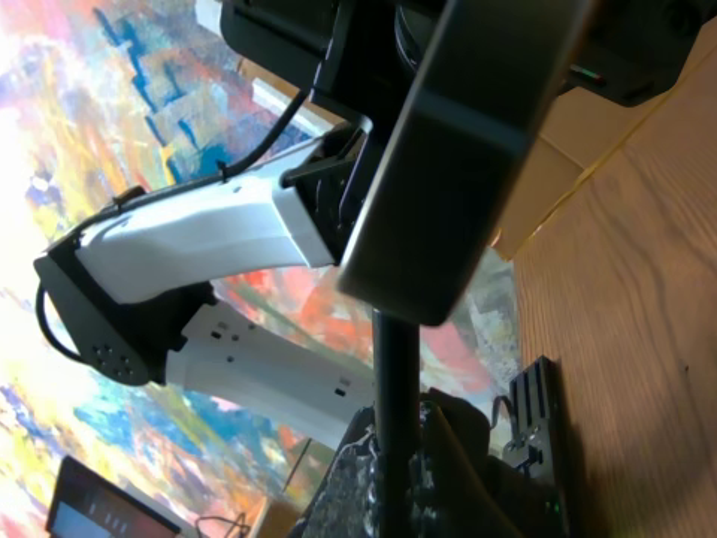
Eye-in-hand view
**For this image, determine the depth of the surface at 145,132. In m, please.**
0.96 metres.

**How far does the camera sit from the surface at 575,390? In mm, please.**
510 millimetres.

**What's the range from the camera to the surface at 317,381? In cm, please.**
38 centimetres.

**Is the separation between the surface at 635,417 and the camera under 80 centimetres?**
Yes.

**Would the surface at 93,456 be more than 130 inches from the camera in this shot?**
No.

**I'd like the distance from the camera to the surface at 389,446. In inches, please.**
3 inches.

